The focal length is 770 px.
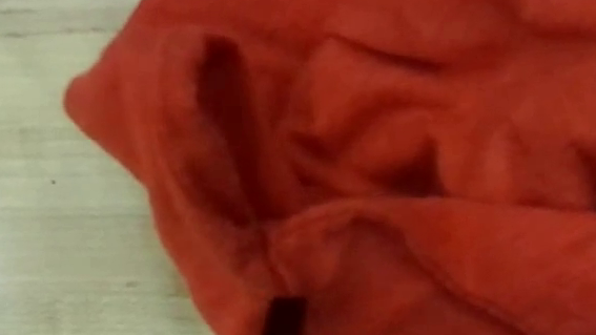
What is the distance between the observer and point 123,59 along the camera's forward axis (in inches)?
6.48

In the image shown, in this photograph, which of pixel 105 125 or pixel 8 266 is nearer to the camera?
pixel 105 125

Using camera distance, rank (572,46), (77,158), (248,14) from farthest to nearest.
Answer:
(77,158) > (248,14) > (572,46)

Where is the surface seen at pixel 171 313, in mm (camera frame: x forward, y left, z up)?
(241, 39, -46)

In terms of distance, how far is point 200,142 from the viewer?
155 mm

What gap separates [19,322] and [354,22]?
146 mm

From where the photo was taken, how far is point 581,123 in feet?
0.521

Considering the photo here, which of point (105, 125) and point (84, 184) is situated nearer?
point (105, 125)

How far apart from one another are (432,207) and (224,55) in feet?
0.181

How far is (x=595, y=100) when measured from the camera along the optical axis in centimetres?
15.7

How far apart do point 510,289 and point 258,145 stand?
0.064m

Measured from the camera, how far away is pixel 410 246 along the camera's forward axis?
0.169 meters

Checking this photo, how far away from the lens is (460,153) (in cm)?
18.3

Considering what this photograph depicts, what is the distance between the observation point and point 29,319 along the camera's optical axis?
0.252m

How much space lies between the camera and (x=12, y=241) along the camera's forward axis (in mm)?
248

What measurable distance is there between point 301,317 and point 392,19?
0.082 meters

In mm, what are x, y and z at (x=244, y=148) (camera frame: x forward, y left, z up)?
(170, 11, 4)

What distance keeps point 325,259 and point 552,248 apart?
49mm

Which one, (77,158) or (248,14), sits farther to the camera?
(77,158)

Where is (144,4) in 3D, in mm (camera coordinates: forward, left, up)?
(218, 40, 43)

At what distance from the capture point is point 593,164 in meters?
0.162

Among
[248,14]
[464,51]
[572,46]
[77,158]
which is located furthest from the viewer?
[77,158]

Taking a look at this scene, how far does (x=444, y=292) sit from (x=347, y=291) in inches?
0.87
